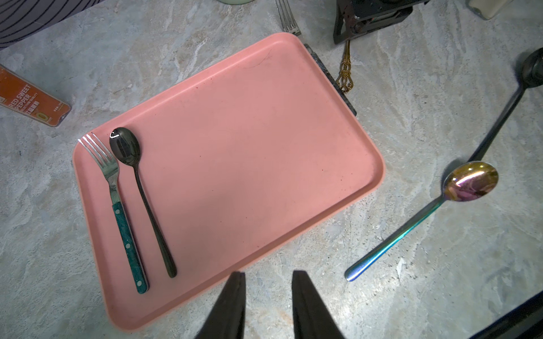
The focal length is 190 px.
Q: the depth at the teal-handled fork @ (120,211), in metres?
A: 0.254 m
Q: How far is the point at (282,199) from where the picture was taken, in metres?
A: 0.251 m
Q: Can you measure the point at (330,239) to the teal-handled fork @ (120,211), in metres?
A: 0.278 m
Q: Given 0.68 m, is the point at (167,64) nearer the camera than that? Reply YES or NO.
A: YES
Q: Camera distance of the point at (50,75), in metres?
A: 0.338 m
